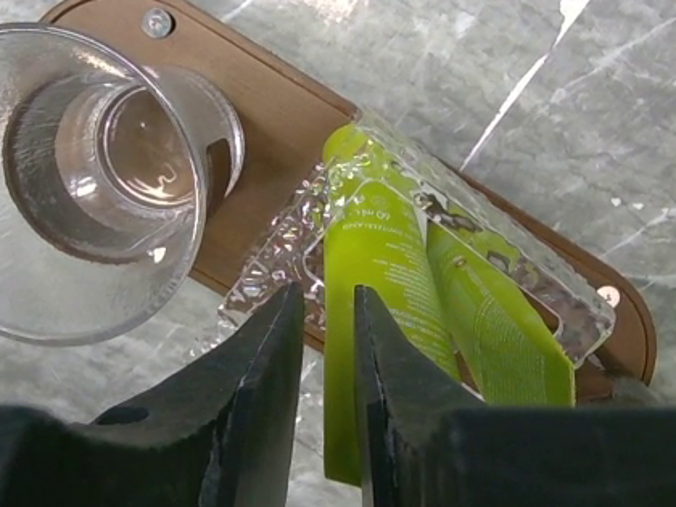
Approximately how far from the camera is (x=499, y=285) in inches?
6.91

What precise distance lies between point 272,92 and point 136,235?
0.267 feet

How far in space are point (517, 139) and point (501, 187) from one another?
0.023m

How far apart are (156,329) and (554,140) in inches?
8.29

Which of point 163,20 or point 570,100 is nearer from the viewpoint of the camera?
point 163,20

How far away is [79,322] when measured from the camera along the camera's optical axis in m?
0.174

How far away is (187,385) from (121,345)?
249mm

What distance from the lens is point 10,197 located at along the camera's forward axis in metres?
0.200

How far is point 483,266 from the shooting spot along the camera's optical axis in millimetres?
182

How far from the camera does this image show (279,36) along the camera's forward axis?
0.904 ft

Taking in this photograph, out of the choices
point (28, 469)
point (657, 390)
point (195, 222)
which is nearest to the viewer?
point (28, 469)

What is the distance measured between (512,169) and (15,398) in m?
0.274

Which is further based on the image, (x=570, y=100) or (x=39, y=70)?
(x=570, y=100)

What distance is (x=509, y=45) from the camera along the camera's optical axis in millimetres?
274

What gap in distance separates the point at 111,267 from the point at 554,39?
0.207 metres

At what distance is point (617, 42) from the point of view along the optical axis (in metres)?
0.272

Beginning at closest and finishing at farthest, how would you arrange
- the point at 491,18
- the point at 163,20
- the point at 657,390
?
1. the point at 163,20
2. the point at 491,18
3. the point at 657,390

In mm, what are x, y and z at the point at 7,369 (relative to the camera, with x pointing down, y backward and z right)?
(59, -326, -168)

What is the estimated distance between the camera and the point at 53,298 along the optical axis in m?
0.184

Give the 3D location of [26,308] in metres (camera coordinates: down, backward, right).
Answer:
(0.015, -0.178, -0.087)

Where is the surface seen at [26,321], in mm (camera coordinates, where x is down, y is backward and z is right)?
(18, -174, -85)

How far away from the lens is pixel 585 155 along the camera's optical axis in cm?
28.6

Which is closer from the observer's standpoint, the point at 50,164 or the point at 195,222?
the point at 195,222
